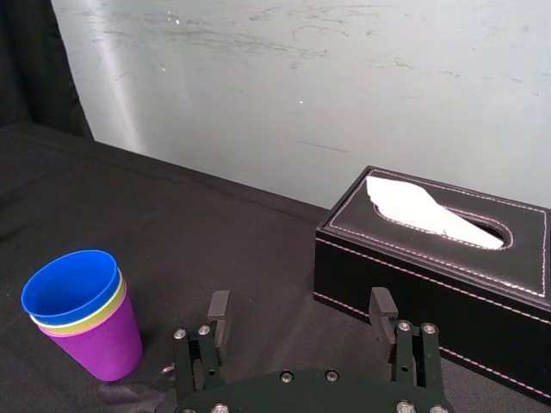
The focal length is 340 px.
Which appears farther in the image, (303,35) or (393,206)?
(303,35)

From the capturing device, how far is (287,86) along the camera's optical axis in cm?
69.3

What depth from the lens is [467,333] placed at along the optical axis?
0.863 ft

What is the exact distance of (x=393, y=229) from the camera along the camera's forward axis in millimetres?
288

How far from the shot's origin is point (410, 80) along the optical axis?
561mm

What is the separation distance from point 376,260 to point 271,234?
0.602 feet

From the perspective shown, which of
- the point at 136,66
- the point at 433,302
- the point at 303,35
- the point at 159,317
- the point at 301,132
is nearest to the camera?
the point at 433,302

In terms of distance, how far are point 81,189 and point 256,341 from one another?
405 mm

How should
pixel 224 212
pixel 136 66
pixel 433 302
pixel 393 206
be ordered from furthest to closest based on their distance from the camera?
1. pixel 136 66
2. pixel 224 212
3. pixel 393 206
4. pixel 433 302

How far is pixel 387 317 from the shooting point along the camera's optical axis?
0.534 ft

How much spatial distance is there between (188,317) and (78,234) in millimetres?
224

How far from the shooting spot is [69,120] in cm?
89.1

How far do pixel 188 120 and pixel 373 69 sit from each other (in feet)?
1.706

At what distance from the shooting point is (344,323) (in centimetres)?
32.6

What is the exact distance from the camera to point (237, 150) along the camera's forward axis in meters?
0.869

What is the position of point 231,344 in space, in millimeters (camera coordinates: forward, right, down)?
(313, -44, 123)

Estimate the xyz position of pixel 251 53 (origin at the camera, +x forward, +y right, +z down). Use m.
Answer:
(0.698, -0.056, -0.328)

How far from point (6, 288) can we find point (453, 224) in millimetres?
467

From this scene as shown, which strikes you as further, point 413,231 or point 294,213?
point 294,213

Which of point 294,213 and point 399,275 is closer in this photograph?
point 399,275

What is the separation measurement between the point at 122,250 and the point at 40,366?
15.1cm

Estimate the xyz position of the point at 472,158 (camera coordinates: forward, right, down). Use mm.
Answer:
(574, 329, -91)

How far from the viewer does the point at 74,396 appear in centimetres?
28.0
